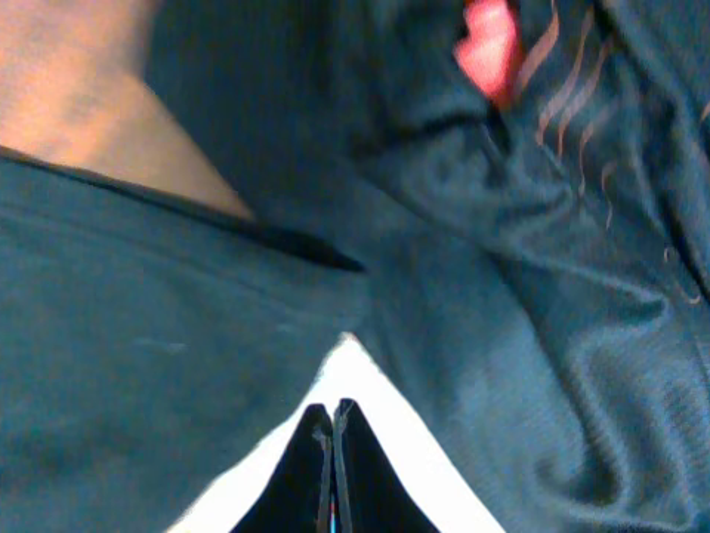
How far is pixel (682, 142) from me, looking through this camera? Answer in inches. 6.0 in
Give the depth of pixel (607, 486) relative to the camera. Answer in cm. 17.0 cm
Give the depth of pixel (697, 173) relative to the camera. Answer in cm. 15.4 cm
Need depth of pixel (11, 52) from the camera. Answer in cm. 15.0 cm
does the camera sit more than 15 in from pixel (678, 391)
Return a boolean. false
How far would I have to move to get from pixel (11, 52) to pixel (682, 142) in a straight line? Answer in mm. 217 mm
